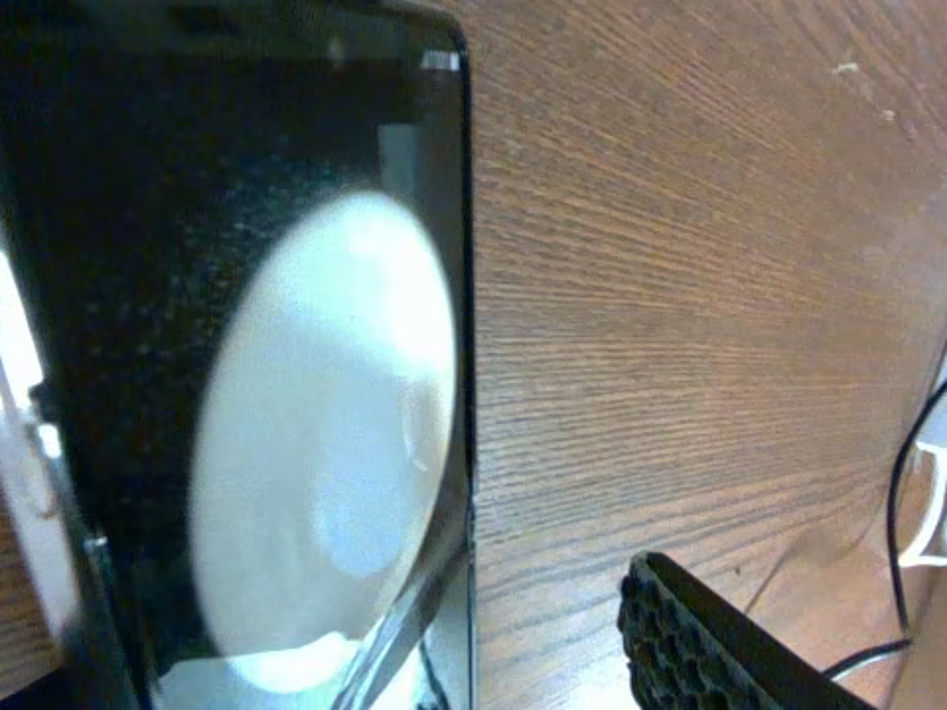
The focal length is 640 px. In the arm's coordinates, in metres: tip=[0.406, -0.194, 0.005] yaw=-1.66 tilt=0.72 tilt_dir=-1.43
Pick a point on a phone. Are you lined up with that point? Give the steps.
Phone: pixel (180, 160)
Going straight down, the gripper lands at: (391, 534)
Gap right in the image ≈ -0.027 m
Gap up in the image ≈ 0.060 m
Image right, in the arm's axes = (cos(yaw), sin(yaw)) = (cos(-1.66), sin(-1.66)) = (-0.089, -0.996)
Image up, in the arm's axes = (-sin(yaw), cos(yaw)) = (0.996, -0.089)
Move = gap right × image right + gap up × image up = -0.027 × (-0.089, -0.996) + 0.060 × (0.996, -0.089) = (0.062, 0.022) m
Target = tip + move = (0.406, -0.194) + (0.062, 0.022) = (0.468, -0.172) m
Length of the move = √(0.062² + 0.022²) = 0.066 m
Lined up (within 0.02 m)? 0.066 ≥ 0.02, so no
